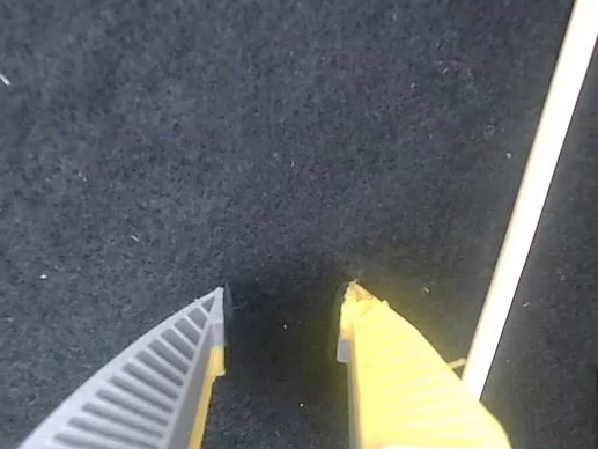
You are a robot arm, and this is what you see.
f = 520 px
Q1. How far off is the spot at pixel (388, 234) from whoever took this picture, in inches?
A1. 4.9 inches

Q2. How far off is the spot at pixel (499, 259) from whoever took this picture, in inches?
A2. 5.0 inches

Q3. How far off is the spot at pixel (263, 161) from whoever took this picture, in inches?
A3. 4.7 inches

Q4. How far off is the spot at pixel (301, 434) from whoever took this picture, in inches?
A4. 5.4 inches

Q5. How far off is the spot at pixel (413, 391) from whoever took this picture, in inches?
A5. 3.5 inches

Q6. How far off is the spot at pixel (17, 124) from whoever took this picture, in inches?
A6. 4.4 inches

